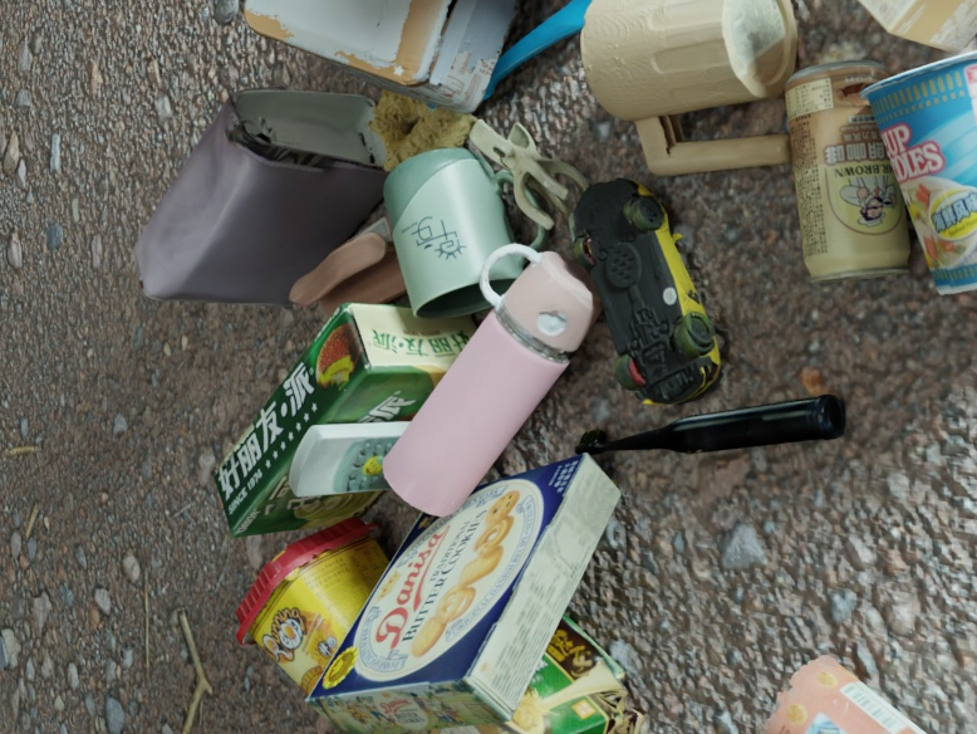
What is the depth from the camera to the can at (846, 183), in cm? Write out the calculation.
Opposite edges: (834, 62), (860, 276)
True size across the line of sight ~ 11.9 cm
Size in the image = sqrt((860 - 834)**2 + (276 - 62)**2) = 216 px
Focal length ~ 1150 px
Depth = focal length * true size / size in the image = 1150 * 11.9 / 216 = 63.4 cm
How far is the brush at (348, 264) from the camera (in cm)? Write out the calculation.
Opposite edges: (289, 301), (387, 218)
True size across the line of sight ~ 10.2 cm
Size in the image = sqrt((387 - 289)**2 + (301 - 218)**2) = 128 px
Depth = focal length * true size / size in the image = 1150 * 10.2 / 128 = 91.6 cm
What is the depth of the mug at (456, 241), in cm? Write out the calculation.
Opposite edges: (431, 151), (477, 313)
True size across the line of sight ~ 12.2 cm
Size in the image = sqrt((477 - 431)**2 + (313 - 151)**2) = 168 px
Depth = focal length * true size / size in the image = 1150 * 12.2 / 168 = 83.5 cm
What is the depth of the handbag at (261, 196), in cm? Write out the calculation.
Opposite edges: (157, 204), (380, 202)
True size across the line of sight ~ 18.2 cm
Size in the image = sqrt((380 - 157)**2 + (204 - 202)**2) = 223 px
Depth = focal length * true size / size in the image = 1150 * 18.2 / 223 = 93.9 cm
